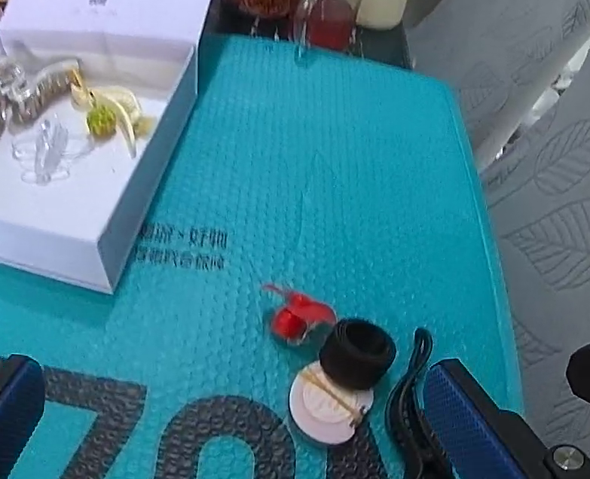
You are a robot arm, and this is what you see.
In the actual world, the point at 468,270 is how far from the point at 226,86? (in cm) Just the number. 28.4
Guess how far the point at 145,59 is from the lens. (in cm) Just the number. 39.4
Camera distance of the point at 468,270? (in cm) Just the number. 35.5
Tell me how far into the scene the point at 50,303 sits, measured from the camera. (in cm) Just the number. 28.5
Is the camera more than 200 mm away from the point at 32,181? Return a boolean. true
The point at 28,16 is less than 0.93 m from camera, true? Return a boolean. true
